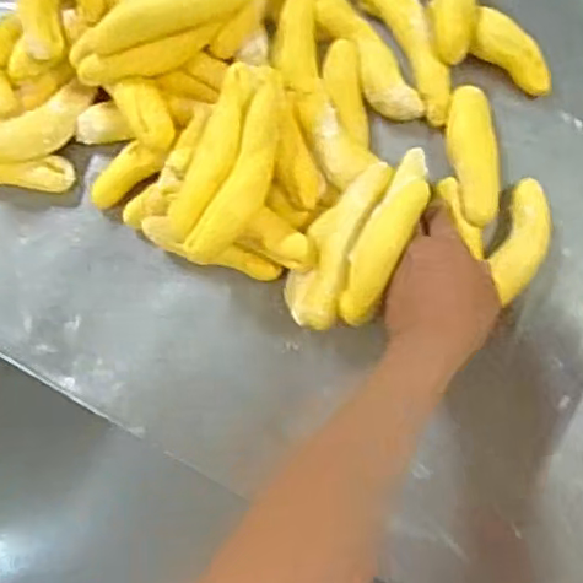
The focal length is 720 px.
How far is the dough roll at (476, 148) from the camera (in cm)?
61.1
